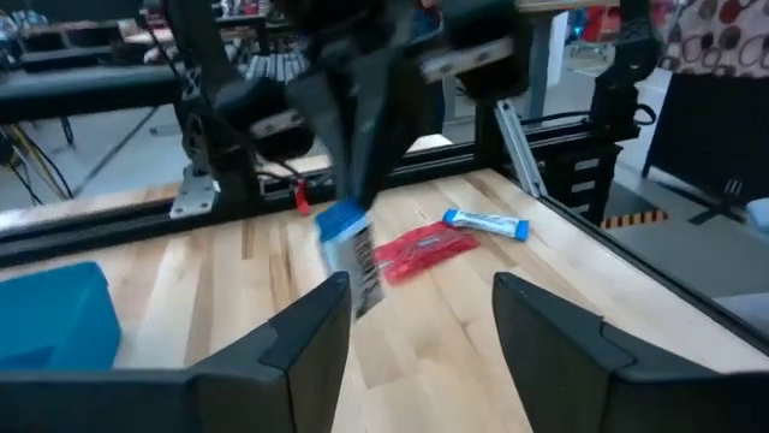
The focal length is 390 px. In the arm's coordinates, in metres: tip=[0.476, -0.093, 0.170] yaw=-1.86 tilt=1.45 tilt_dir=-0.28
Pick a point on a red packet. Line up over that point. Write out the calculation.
Red packet: at (434, 242)
Where the gripper would land: below the image
Offset right in the image: about 0.028 m
Offset up in the image: about 0.272 m
Image right, in the arm's axes = (cos(yaw), sin(yaw)) = (cos(-1.86), sin(-1.86)) = (-0.285, -0.958)
Image up, in the arm's axes = (-sin(yaw), cos(yaw)) = (0.958, -0.285)
Move = offset right * image right + offset up * image up = 0.028 * (-0.285, -0.958) + 0.272 * (0.958, -0.285) = (0.253, -0.104) m
Target = tip + move = (0.476, -0.093) + (0.253, -0.104) = (0.729, -0.197) m
Distance to move = sqrt(0.253^2 + (-0.104)^2) = 0.274 m
Already lined up (within 0.02 m)? 0.274 >= 0.02, so no
